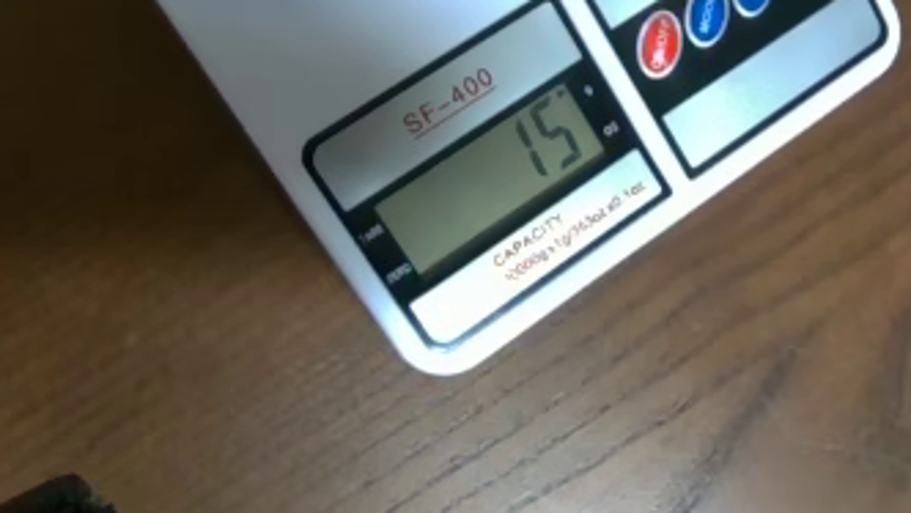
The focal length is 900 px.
Question: Planning a pinch grasp on the display at (533, 149): how wide is it, in m? Just the number.
Answer: 0.019

Question: depth from camera for the scale
I need it in m. Just the number.
Answer: 0.200

Question: Between the scale at (522, 17) and the display at (533, 149), how far is it, in m? Just the number.
Answer: 0.030

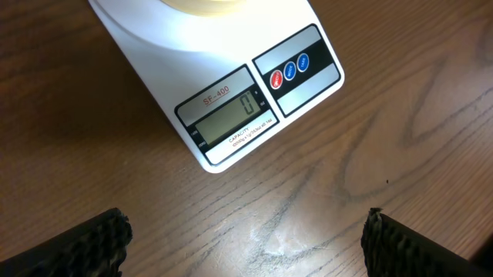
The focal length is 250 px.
Question: depth from camera for the scale
I need it in m. Just the number.
Answer: 0.198

Question: Between the scale at (239, 69) and the display at (242, 108), how far is it, in m? Just the number.
Answer: 0.031

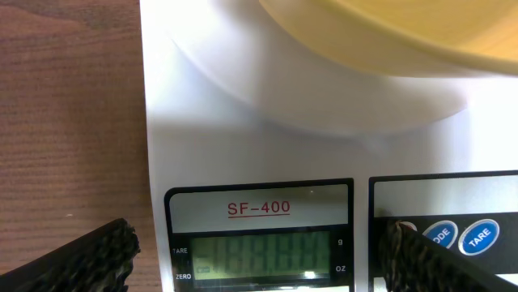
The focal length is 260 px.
Question: depth from camera for the white scale at (218, 146)
I need it in m. Just the number.
Answer: 0.093

Question: Between the display at (286, 254) and the white scale at (218, 146), how far is it, in m? Just the number.
Answer: 0.047

